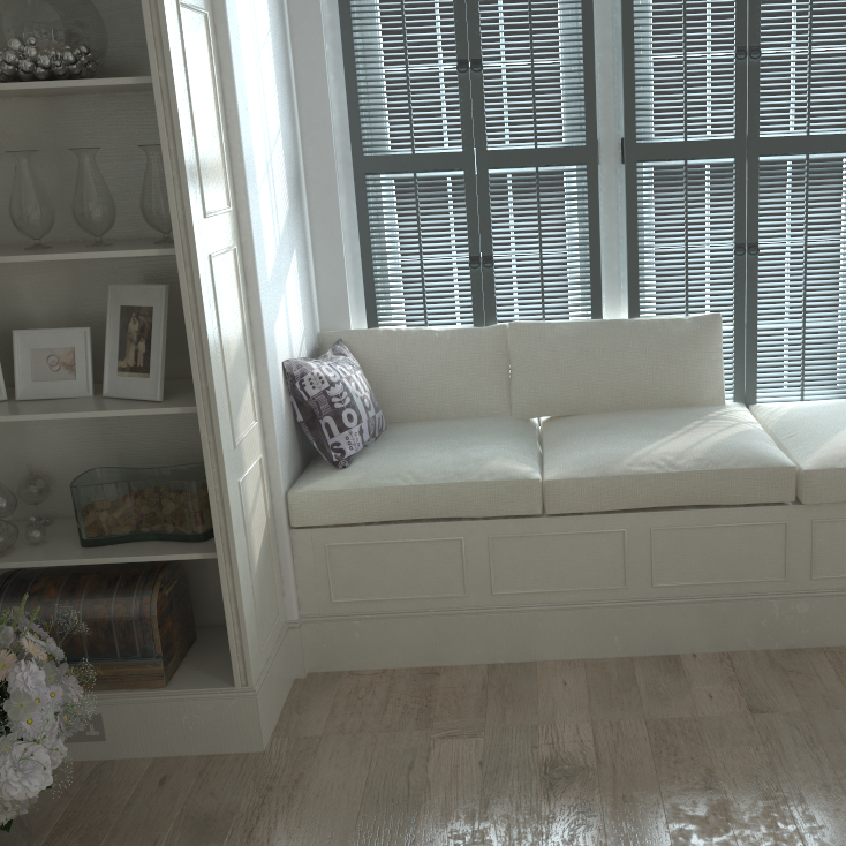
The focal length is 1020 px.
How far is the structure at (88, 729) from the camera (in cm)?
281.0
